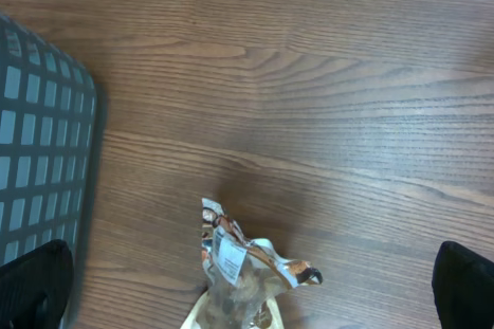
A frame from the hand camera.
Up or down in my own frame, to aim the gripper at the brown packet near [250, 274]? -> down
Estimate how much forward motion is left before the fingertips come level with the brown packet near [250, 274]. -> around 5.9 inches
